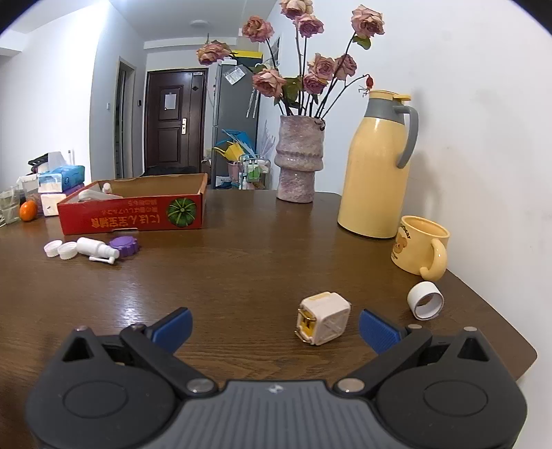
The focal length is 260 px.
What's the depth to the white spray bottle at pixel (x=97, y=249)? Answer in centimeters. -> 33.8 cm
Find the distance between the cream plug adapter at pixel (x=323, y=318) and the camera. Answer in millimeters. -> 231 mm
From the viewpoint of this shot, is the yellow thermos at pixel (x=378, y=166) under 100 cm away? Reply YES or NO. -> YES
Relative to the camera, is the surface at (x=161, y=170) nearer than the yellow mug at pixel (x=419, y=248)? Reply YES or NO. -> NO
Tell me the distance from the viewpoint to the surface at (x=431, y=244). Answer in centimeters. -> 36.0 cm
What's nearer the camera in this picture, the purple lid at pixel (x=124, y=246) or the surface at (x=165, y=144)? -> The purple lid at pixel (x=124, y=246)
